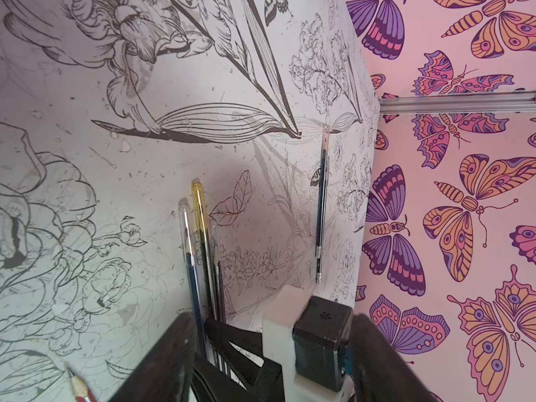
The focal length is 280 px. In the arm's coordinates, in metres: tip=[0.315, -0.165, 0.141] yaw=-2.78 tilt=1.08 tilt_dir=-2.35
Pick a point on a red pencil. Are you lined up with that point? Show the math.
Red pencil: at (85, 399)
Where the gripper would land if lowered straight down: (79, 253)
Offset right in the image ~ -0.002 m
Offset up in the image ~ -0.084 m
Image right, in the arm's axes = (cos(yaw), sin(yaw)) = (cos(-2.78), sin(-2.78)) = (-0.935, -0.354)
Image up, in the arm's axes = (-sin(yaw), cos(yaw)) = (0.354, -0.935)
Move = offset right * image right + offset up * image up = -0.002 * (-0.935, -0.354) + (-0.084) * (0.354, -0.935) = (-0.028, 0.079) m
New position = tip + move = (0.315, -0.165) + (-0.028, 0.079) = (0.287, -0.086) m
Distance to move = sqrt((-0.028)**2 + 0.079**2) = 0.084 m
Lined up (within 0.02 m)? 0.084 >= 0.02, so no
